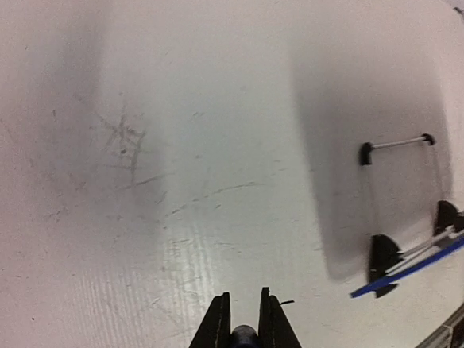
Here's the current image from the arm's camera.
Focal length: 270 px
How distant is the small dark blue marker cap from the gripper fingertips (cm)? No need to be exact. 3
